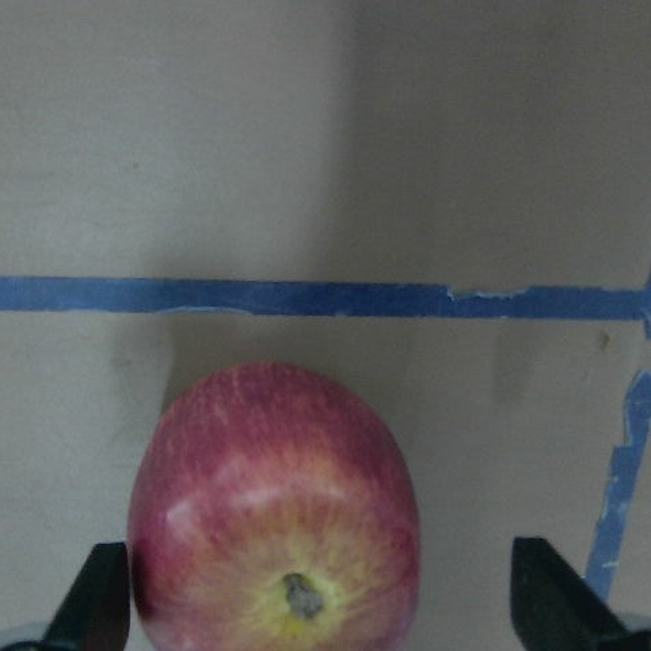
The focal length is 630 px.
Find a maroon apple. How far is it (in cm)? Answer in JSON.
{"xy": [273, 525], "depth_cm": 13.1}
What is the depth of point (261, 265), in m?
0.17
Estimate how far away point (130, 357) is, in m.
0.18
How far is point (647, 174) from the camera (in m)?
0.17
